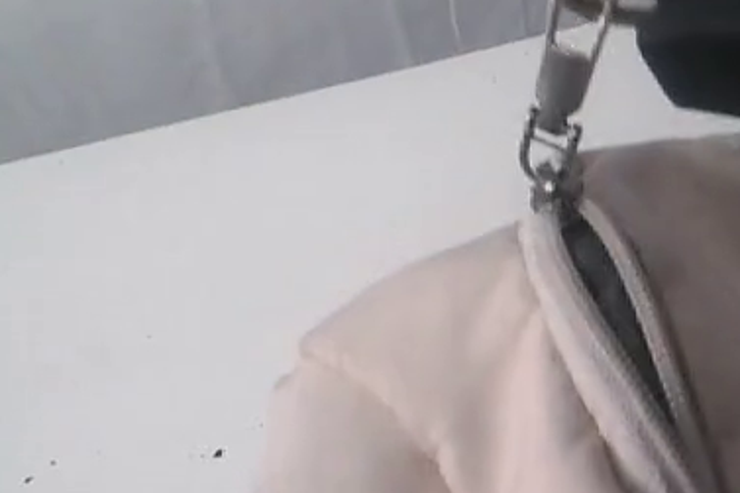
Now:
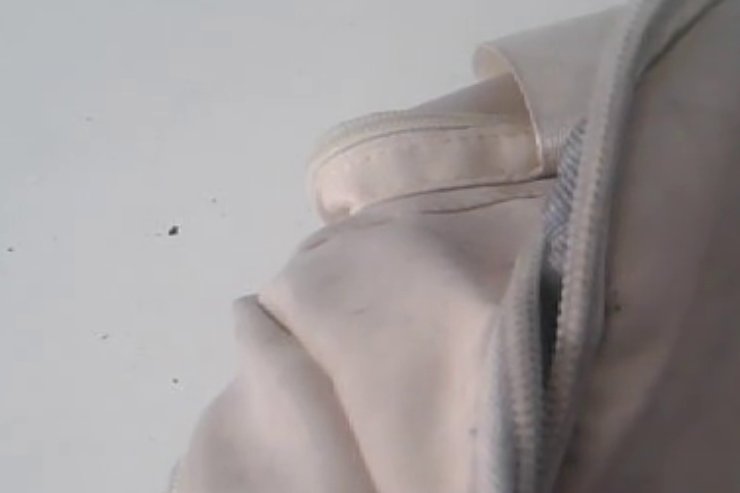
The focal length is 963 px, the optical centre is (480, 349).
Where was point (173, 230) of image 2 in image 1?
[218, 453]
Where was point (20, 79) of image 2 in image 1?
[83, 294]
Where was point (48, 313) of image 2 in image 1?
out of view
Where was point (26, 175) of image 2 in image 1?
[76, 387]
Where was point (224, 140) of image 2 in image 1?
[274, 365]
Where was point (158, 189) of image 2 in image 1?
[204, 409]
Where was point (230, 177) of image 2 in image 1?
[277, 402]
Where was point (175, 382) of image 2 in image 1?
out of view
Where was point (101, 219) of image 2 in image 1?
[144, 434]
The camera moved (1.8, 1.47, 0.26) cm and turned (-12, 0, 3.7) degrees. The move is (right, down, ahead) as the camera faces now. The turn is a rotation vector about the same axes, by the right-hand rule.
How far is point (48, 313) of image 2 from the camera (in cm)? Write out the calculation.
In image 1: out of view, so can't triangulate
Estimated depth ≈ 41.2 cm
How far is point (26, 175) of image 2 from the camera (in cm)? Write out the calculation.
In image 1: (76, 387)
Lens distortion: small
Corrected for the turn = (76, 387) rotated by (12, 0, -3.7) degrees = (68, 210)
Parallax in x = 68 − 26 = 42 px
Pixels from centre = 68 − 480 = -412 px
Depth = (focal length × move right − pixels from centre × move ahead) / parallax = (963 × 1.8 − (-412) × 0.26) / 42 = (1733.4 − (-107.12)) / 42 = 1840.52 / 42 = 43.8 cm
